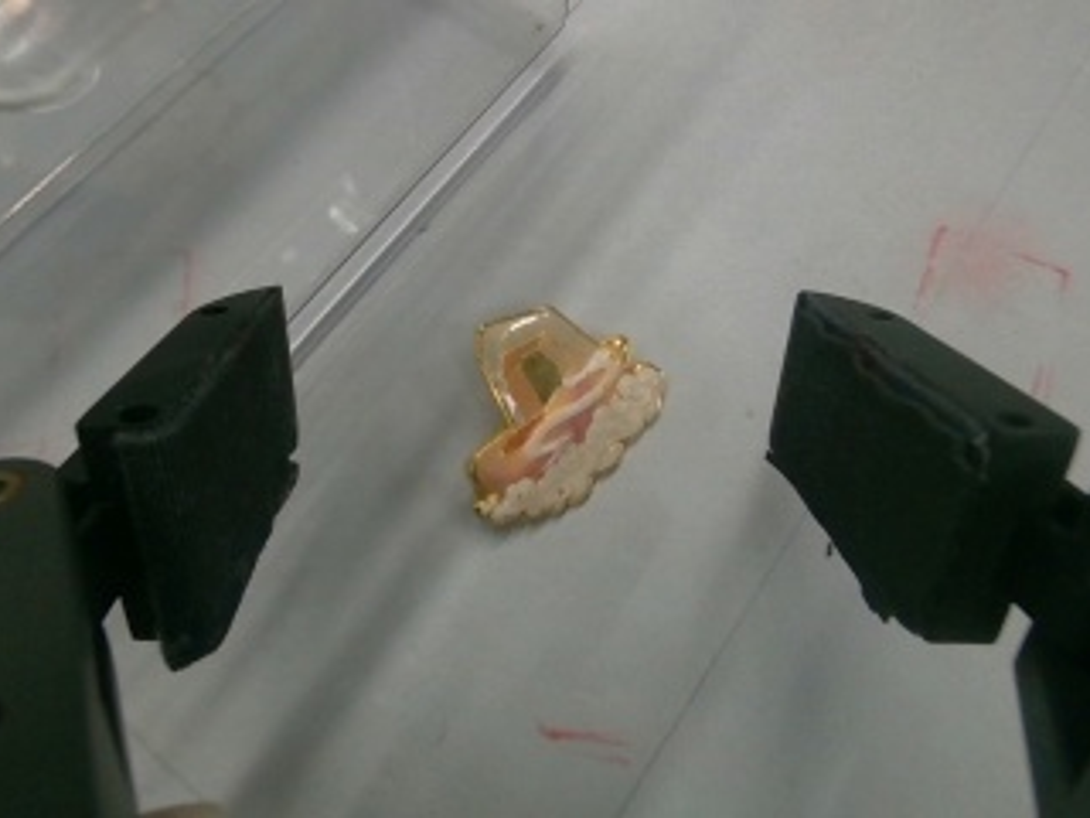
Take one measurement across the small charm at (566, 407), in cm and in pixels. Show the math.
True size ≈ 3.1 cm
Opposite edges: (559, 514), (573, 323)
Apparent size = √((573 - 559)² + (514 - 323)²) = 192 px
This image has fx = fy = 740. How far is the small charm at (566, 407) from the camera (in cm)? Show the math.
Depth = focal length × true size / apparent size = 740 × 3.1 / 192 = 11.9 cm
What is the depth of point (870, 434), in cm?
8.7
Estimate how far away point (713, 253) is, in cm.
13.8
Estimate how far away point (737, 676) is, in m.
0.113
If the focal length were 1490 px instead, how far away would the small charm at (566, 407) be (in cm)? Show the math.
Depth = focal length × true size / apparent size = 1490 × 3.1 / 192 = 24.1 cm
